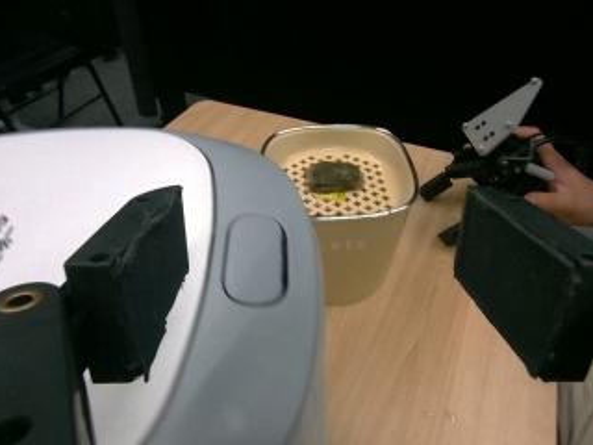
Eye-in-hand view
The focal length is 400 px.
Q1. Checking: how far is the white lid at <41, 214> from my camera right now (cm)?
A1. 14.8

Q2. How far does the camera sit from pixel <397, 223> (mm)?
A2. 345

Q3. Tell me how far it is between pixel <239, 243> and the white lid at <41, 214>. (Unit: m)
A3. 0.076

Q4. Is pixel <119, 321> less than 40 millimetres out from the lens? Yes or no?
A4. no

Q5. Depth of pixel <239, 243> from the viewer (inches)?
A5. 5.5

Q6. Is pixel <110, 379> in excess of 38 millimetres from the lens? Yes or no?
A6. yes

